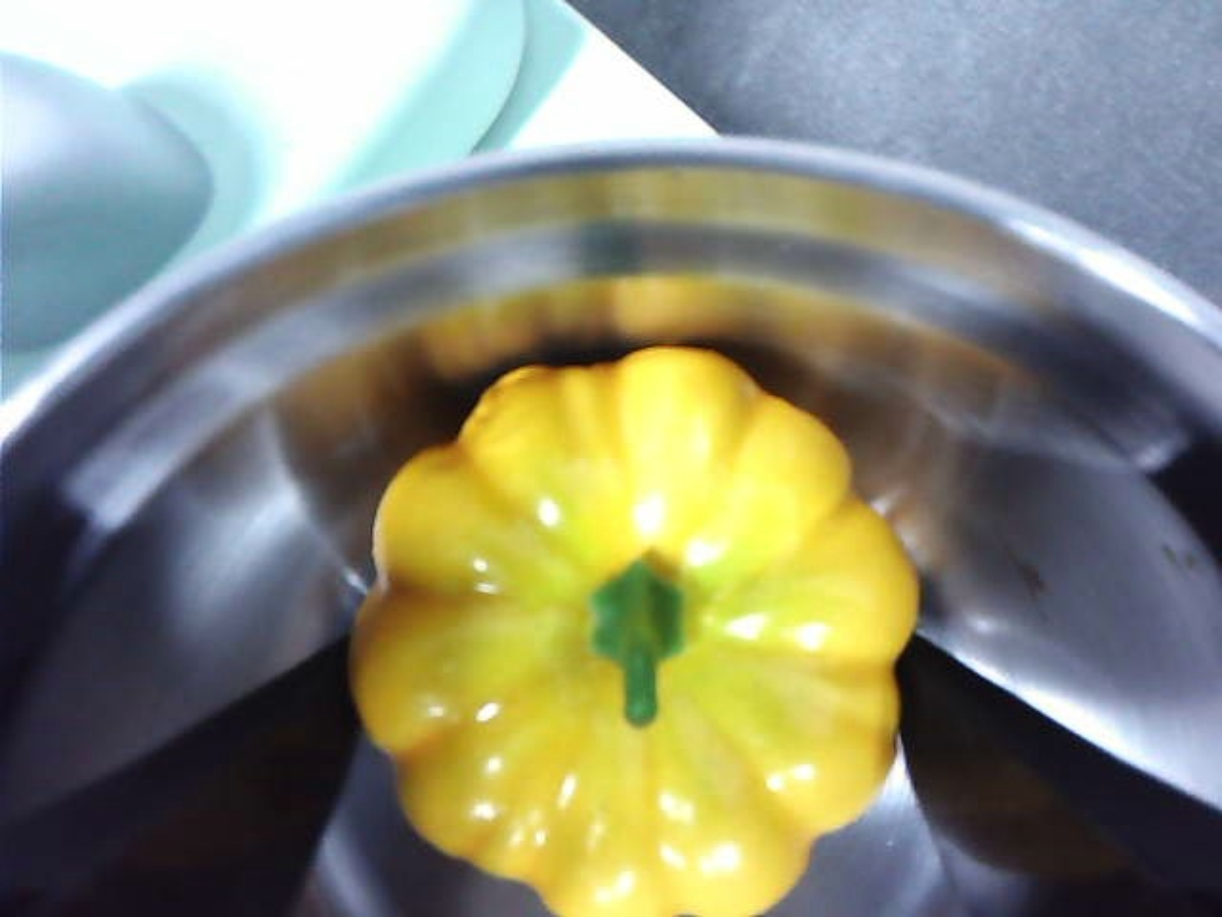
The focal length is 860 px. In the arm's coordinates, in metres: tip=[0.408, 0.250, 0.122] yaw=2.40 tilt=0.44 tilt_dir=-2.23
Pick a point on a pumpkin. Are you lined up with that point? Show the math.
Pumpkin: at (634, 627)
Spot straight below the gripper: (633, 662)
Error right in the image ≈ 0.000 m
Error up in the image ≈ 0.008 m
Image right, in the arm's axes = (cos(yaw), sin(yaw)) = (cos(2.40), sin(2.40)) = (-0.737, 0.675)
Image up, in the arm's axes = (-sin(yaw), cos(yaw)) = (-0.675, -0.737)
Move = error right * image right + error up * image up = 0.000 * (-0.737, 0.675) + 0.008 * (-0.675, -0.737) = (-0.005, -0.006) m
Goal = tip + move = (0.408, 0.250) + (-0.005, -0.006) = (0.403, 0.244) m
Length of the move = sqrt((-0.005)^2 + (-0.006)^2) = 0.008 m
Lined up (within 0.02 m)? 0.008 < 0.02, so yes
